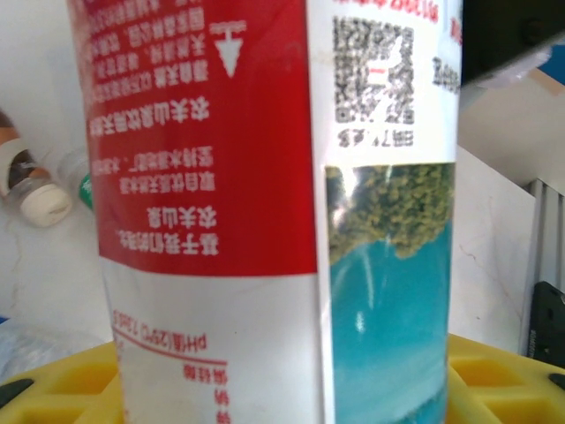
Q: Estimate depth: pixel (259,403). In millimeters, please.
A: 46 mm
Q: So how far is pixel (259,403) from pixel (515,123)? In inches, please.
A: 24.3 in
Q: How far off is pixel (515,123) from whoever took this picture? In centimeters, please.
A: 52.3 cm
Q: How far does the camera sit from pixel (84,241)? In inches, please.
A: 11.0 in
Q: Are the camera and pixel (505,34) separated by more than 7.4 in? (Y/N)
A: N
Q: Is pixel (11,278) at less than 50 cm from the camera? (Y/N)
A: Y
